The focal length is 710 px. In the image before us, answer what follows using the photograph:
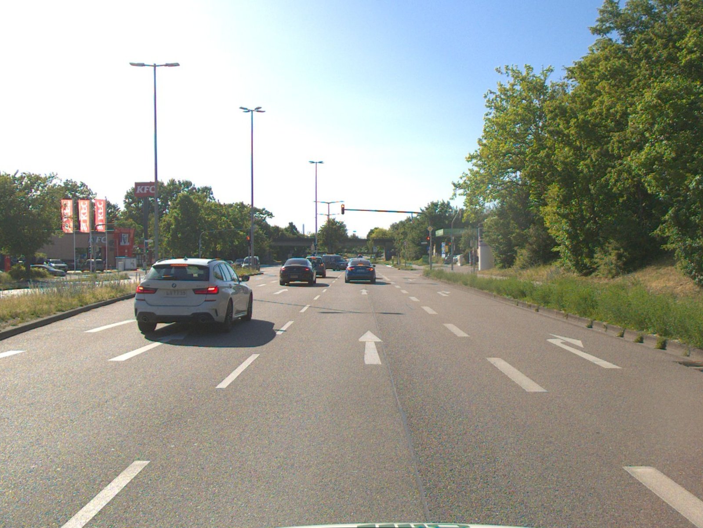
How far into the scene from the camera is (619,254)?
30.3 meters

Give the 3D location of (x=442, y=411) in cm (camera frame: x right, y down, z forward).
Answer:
(92, 142, 715)

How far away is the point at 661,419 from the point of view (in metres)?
6.89

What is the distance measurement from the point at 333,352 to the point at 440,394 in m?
3.80

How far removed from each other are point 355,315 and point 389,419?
39.4 ft

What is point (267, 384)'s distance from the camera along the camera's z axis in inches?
340

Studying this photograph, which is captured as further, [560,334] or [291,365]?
[560,334]

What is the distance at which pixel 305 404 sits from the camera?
24.4 ft

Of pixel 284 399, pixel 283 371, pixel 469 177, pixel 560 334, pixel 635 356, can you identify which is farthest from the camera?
pixel 469 177

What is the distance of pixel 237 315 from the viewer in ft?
50.8

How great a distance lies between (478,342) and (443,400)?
5.52m

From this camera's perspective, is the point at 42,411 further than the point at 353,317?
No

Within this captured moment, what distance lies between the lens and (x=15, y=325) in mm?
14243

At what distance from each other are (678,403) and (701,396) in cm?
62

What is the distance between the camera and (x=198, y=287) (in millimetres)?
13399

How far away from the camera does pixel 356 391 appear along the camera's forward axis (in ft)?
26.7

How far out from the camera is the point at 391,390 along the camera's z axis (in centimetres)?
834

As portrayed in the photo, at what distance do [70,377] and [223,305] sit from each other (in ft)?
16.6

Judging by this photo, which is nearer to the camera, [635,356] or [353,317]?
[635,356]

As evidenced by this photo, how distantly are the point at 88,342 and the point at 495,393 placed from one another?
776cm

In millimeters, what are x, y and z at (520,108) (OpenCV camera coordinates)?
(11387, -10010, 47403)

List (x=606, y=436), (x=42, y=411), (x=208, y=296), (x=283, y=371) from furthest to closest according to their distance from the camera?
(x=208, y=296) → (x=283, y=371) → (x=42, y=411) → (x=606, y=436)

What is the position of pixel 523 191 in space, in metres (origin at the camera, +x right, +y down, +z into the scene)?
(12.43, -4.96, 50.64)
